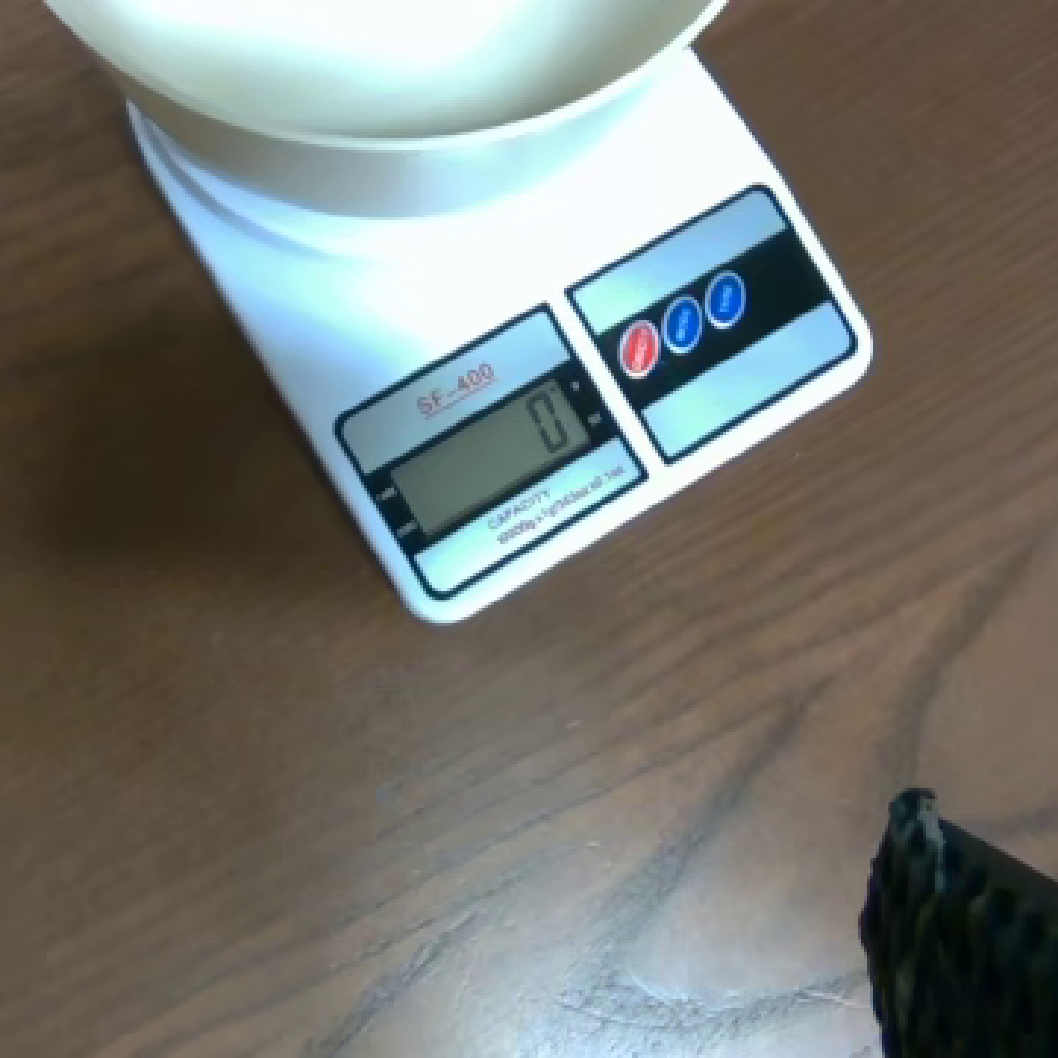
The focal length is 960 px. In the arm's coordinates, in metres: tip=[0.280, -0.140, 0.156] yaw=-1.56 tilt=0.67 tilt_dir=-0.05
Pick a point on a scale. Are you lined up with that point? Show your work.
Scale: pixel (589, 383)
Spot straight below the gripper: (399, 787)
Gap right in the image ≈ 0.049 m
Gap up in the image ≈ 0.106 m
Image right, in the arm's axes = (cos(yaw), sin(yaw)) = (cos(-1.56), sin(-1.56)) = (0.011, -1.000)
Image up, in the arm's axes = (-sin(yaw), cos(yaw)) = (1.000, 0.011)
Move = gap right × image right + gap up × image up = 0.049 × (0.011, -1.000) + 0.106 × (1.000, 0.011) = (0.107, -0.048) m
Goal = tip + move = (0.280, -0.140) + (0.107, -0.048) = (0.387, -0.188) m
Length of the move = √(0.107² + (-0.048)²) = 0.117 m
Lined up (within 0.02 m)? 0.117 ≥ 0.02, so no
